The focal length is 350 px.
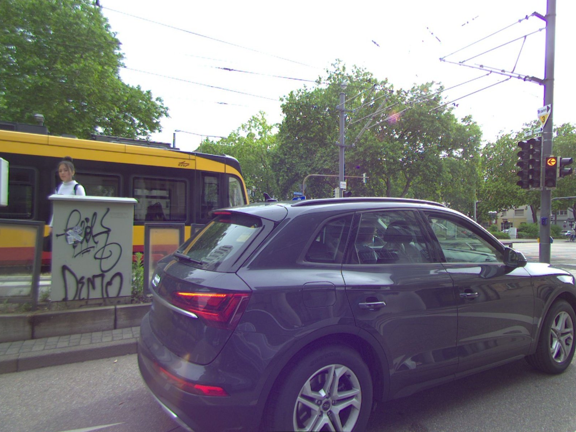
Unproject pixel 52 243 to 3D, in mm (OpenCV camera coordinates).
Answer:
(-2588, 297, 4086)

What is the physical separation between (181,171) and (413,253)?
8.76 meters

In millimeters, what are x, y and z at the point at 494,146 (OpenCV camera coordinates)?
(44138, -14323, 73350)

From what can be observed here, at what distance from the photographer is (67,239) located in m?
4.14

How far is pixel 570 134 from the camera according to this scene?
56762mm

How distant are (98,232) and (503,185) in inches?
3156

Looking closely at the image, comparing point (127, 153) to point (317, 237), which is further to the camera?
point (127, 153)

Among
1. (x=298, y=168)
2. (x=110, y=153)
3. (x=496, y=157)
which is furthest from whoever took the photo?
(x=496, y=157)

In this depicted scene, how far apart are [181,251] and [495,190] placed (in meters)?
82.3

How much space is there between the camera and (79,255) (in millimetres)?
4191

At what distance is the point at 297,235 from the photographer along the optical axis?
2.22 metres

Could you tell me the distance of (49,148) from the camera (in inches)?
356

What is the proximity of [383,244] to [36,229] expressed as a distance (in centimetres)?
368

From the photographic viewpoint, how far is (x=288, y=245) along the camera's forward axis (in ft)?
7.24

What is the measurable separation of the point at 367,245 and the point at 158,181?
34.1 feet

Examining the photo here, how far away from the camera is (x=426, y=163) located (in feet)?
118

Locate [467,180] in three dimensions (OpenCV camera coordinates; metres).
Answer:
(22.05, -4.14, 42.16)

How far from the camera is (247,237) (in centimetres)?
220

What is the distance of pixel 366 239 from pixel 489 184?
258 ft

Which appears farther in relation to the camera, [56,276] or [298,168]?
[298,168]

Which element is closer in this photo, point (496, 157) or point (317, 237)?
point (317, 237)

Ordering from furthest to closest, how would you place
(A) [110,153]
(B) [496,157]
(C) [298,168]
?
(B) [496,157] → (C) [298,168] → (A) [110,153]

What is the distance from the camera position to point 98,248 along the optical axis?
430 centimetres
